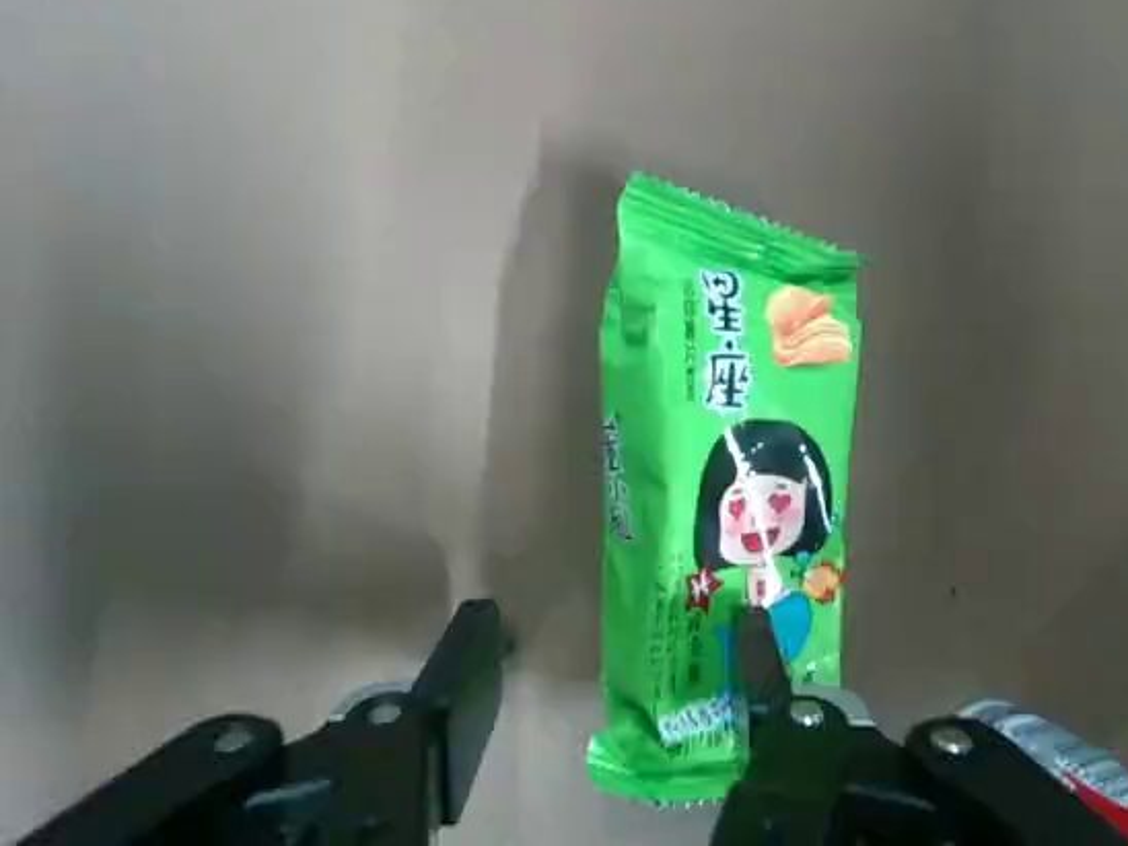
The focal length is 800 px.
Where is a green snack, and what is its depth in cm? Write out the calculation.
Position in the image: (729, 332)
Endpoints: (702, 798), (737, 212)
Apparent size = sqrt((737 - 702)**2 + (798 - 212)**2) = 587 px
Real size ~ 10.7 cm
Distance = focal length * real size / apparent size = 800 * 10.7 / 587 = 14.6 cm
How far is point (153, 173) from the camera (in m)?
0.136
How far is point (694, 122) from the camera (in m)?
0.183
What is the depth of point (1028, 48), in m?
0.232
